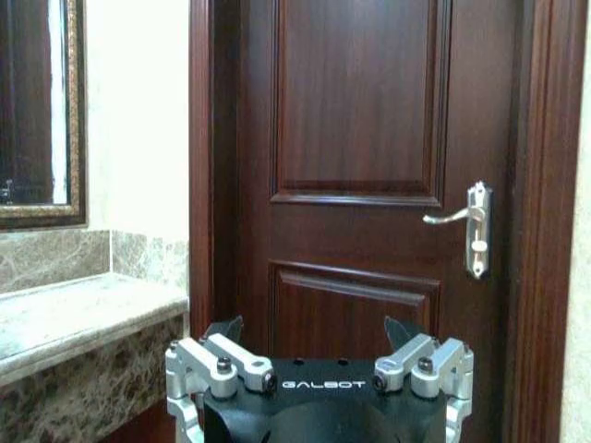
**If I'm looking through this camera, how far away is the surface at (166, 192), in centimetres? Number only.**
86.0

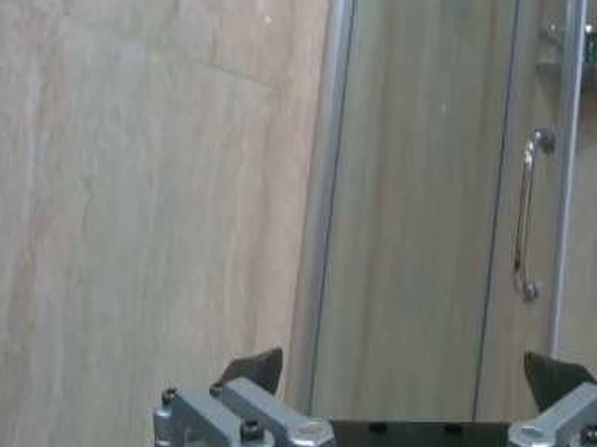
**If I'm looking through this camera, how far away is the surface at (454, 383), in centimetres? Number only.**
62.2

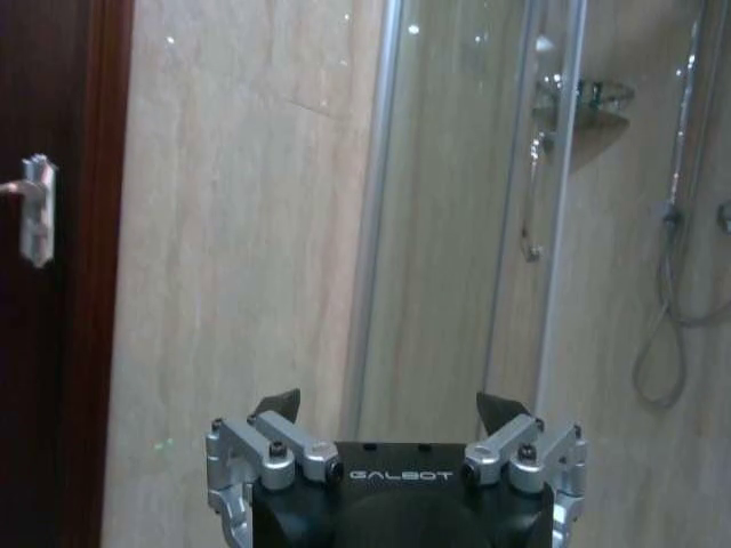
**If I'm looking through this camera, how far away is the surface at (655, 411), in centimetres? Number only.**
105.3

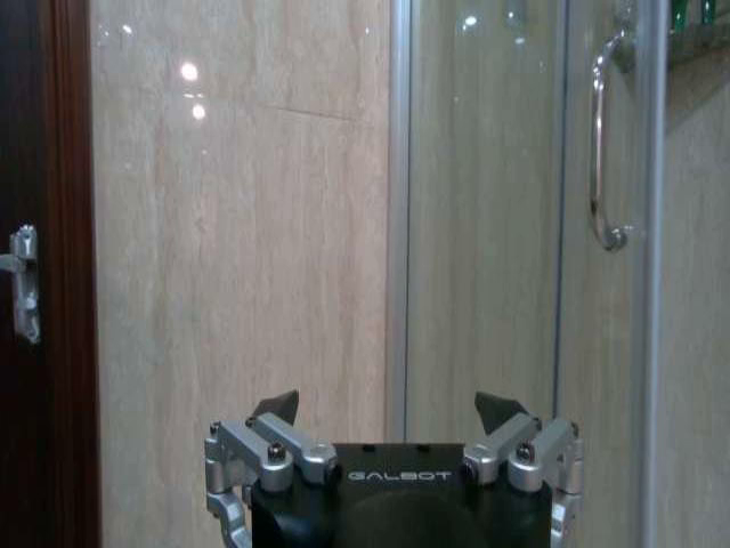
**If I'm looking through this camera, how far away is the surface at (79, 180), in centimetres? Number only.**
52.6

